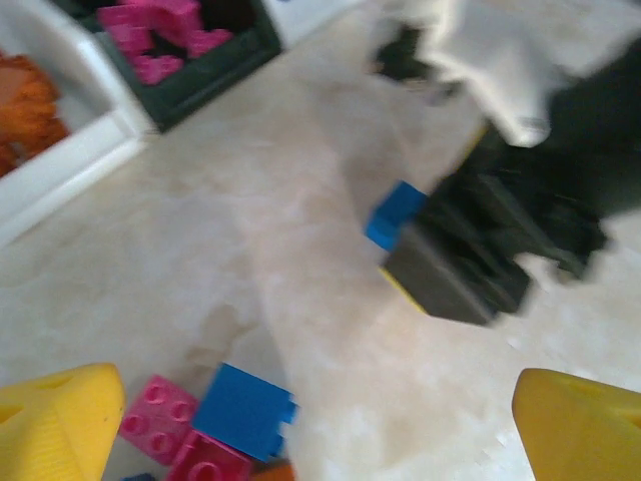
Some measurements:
Q: In this image, is the blue brick near (243, 410) narrower than 7.4 centimeters? (yes/no)
A: yes
Q: I want to know how far the blue brick near (243, 410) is from the camera. Answer in cm.
A: 18.4 centimeters
